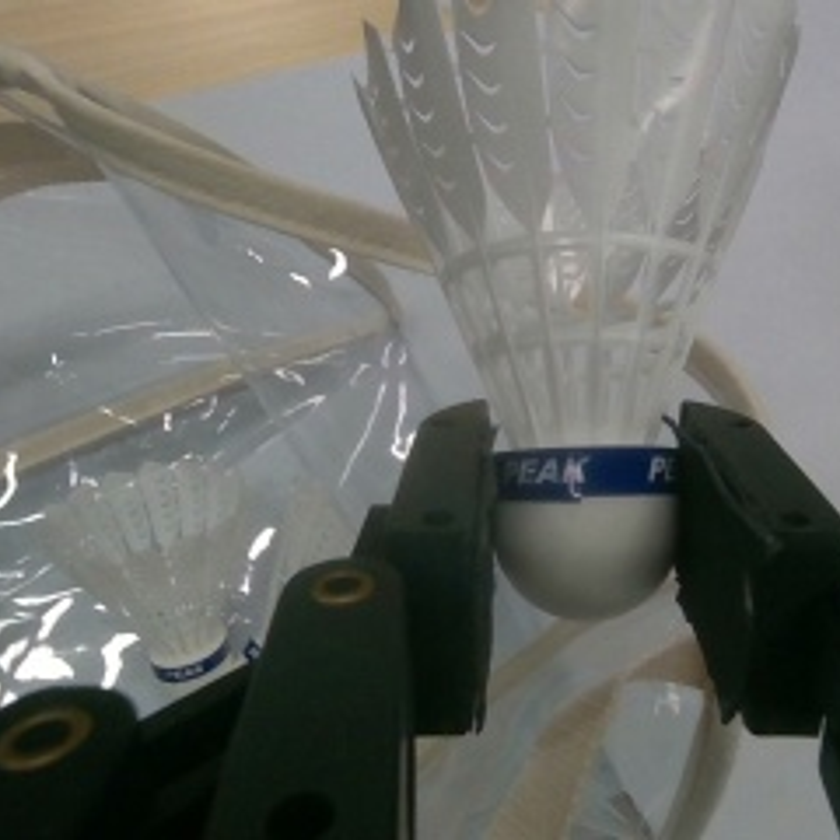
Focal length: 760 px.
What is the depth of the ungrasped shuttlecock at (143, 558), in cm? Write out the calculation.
Real span ≈ 6.4 cm
Edges: (143, 467), (143, 642)
Span in pixels = 642 - 467 = 175 px
Distance = focal length × real span / span in pixels = 760 × 6.4 / 175 = 27.8 cm
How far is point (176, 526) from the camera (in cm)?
28.0
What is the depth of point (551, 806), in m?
0.161
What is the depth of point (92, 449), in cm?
29.5
